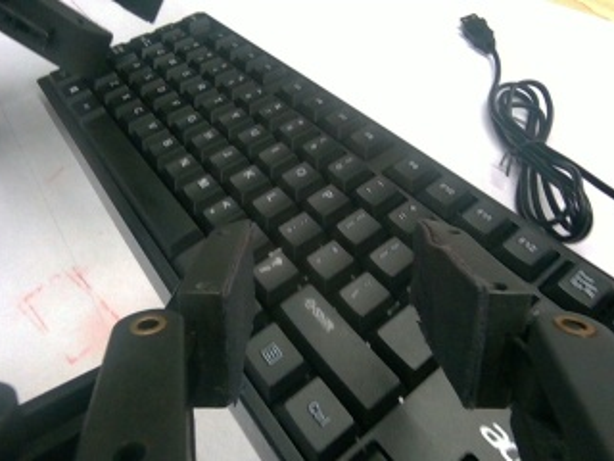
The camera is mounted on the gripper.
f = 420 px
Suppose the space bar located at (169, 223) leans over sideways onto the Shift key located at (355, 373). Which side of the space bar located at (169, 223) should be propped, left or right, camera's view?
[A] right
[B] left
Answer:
[A]
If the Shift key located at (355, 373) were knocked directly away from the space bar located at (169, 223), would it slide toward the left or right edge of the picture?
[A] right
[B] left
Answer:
[A]
